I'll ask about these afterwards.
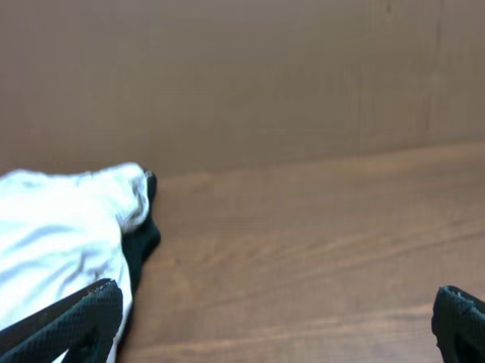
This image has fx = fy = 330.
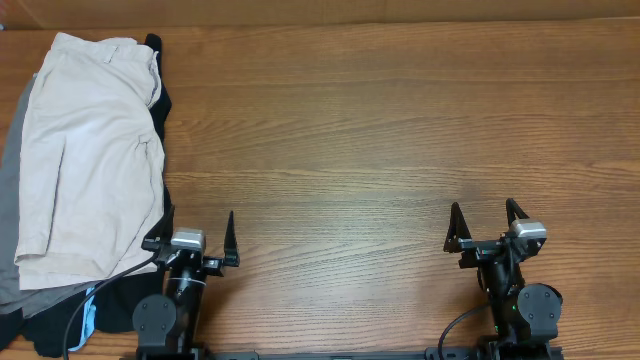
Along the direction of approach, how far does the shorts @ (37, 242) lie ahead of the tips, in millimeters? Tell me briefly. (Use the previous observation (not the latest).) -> Estimated 183 millimeters.
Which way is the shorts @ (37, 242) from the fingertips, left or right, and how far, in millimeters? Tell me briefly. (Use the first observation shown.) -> About 232 millimeters to the left, I think.
